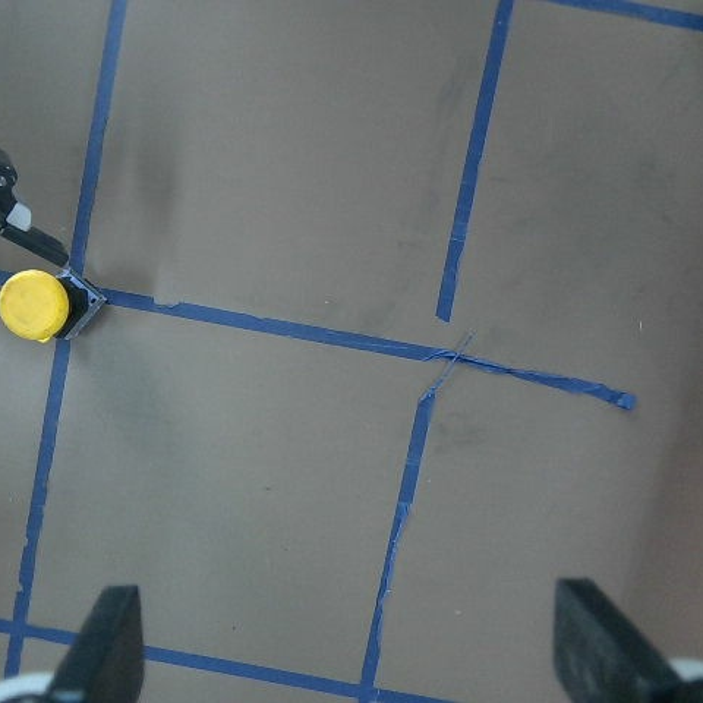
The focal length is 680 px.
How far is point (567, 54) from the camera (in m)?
0.433
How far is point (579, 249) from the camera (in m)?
0.441
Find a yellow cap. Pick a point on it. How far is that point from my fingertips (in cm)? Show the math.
Where the fingertips would meet: pixel (343, 599), depth ≈ 16.0 cm
Yellow cap: pixel (34, 299), depth ≈ 37.9 cm
Forward = object depth - fingertip depth = 37.9 - 16.0 = 21.9 cm
Right of the fingertips ≈ -15.5 cm
Down from the fingertips ≈ -8.8 cm
Total distance = √(forward² + right² + down²) = √(21.9² + (-15.5)² + (-8.8)²) = 28.2 cm
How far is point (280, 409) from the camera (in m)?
0.449
